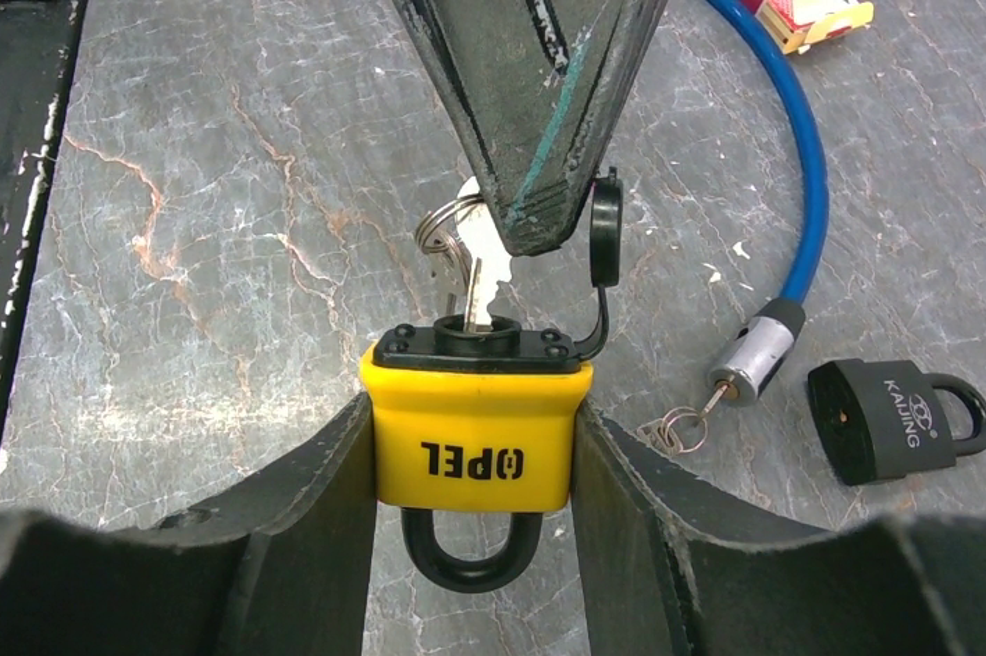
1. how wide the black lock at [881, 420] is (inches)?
Approximately 2.0 in.
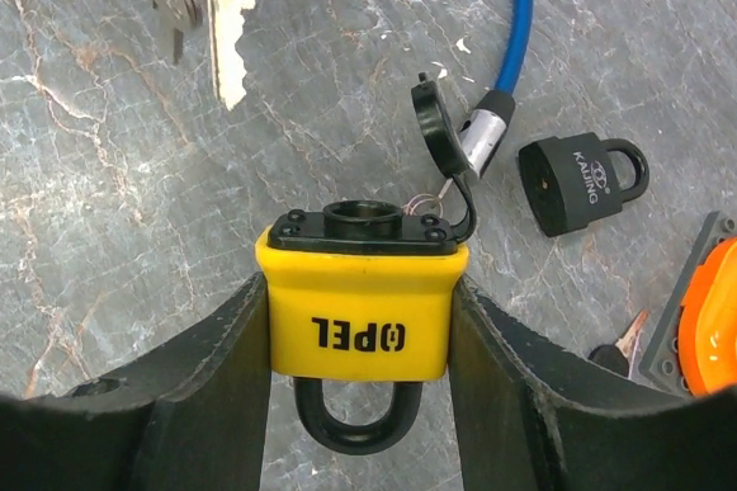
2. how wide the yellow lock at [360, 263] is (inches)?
Approximately 1.7 in.
